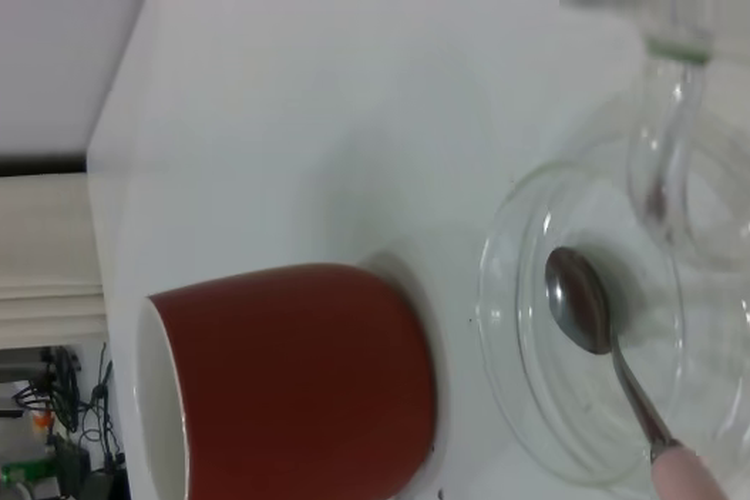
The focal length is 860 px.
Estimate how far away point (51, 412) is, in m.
2.14
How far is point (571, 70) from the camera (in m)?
0.22
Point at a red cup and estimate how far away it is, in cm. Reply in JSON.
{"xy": [285, 385], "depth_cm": 27.0}
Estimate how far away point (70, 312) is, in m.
0.88
